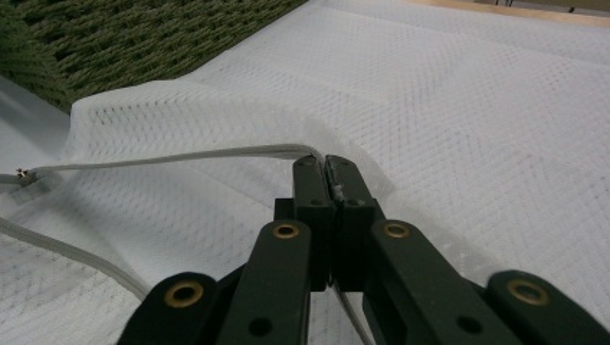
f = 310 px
> Tell me the distance from the viewpoint to the spot at pixel (x=544, y=184). Answer in cm.
17.5
> Along the viewing direction, how far away is the spot at pixel (x=350, y=68) (cm)?
27.8
> What's the distance from my viewpoint to the spot at pixel (x=583, y=88) (cm)?
23.2
